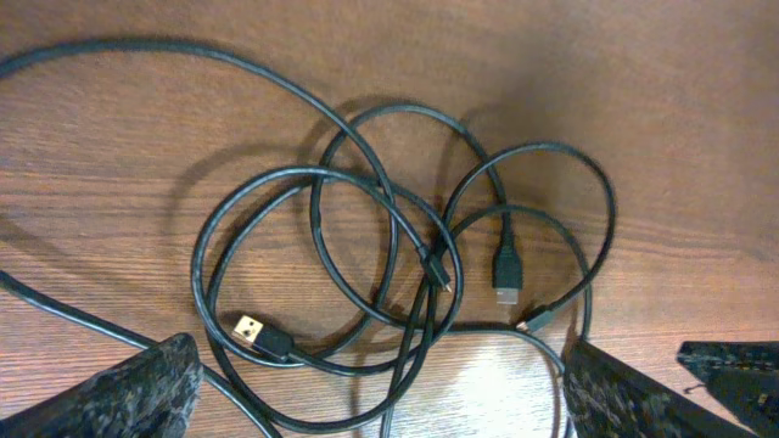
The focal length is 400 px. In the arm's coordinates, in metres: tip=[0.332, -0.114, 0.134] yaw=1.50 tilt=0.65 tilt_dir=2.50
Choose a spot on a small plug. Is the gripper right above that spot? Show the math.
Small plug: pixel (269, 341)
Where the gripper would land: (292, 293)
Offset right in the picture ≈ -0.013 m
Offset up in the picture ≈ -0.024 m
Picture right, in the arm's axes = (cos(yaw), sin(yaw)) = (cos(1.50), sin(1.50)) = (0.071, 0.997)
Picture up, in the arm's axes = (-sin(yaw), cos(yaw)) = (-0.997, 0.071)
Move = offset right × picture right + offset up × picture up = -0.013 × (0.071, 0.997) + (-0.024) × (-0.997, 0.071) = (0.023, -0.015) m
New position = tip + move = (0.332, -0.114) + (0.023, -0.015) = (0.355, -0.129) m
Length of the move = √(0.023² + (-0.015)²) = 0.027 m
Lined up (within 0.02 m)? 0.027 ≥ 0.02, so no
